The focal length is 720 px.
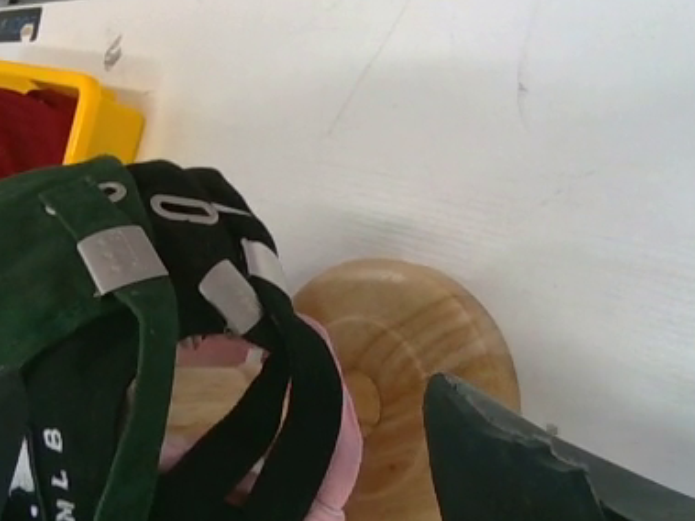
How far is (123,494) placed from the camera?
17.2 centimetres

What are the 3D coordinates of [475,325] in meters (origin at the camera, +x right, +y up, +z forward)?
(0.058, -0.031, 0.341)

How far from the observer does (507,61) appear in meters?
0.373

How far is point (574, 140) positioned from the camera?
345 millimetres

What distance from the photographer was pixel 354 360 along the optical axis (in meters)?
0.370

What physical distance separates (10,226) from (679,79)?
272mm

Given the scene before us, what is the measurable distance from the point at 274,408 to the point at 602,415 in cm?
17.5

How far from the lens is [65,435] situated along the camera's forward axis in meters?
0.174

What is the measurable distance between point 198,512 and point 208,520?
0.48 inches

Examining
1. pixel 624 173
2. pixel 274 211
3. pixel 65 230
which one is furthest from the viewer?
pixel 274 211

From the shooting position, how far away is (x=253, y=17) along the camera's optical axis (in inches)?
19.53

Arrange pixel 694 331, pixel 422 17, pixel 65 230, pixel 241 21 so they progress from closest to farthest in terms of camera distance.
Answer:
pixel 65 230
pixel 694 331
pixel 422 17
pixel 241 21

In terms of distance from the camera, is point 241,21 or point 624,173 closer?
point 624,173

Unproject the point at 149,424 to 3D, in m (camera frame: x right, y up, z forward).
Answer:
(-0.050, -0.042, 0.176)

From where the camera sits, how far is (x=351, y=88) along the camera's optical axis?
1.418 feet

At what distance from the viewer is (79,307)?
182 mm

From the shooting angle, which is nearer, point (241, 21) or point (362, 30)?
point (362, 30)

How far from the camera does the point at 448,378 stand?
0.467 feet

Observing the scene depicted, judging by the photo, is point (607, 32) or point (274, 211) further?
point (274, 211)

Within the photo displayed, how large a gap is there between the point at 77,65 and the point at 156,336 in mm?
541

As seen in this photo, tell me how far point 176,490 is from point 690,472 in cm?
21.0

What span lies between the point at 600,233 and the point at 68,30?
53.6cm

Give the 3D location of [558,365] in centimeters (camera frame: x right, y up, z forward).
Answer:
(9.3, -4.8, 33.4)
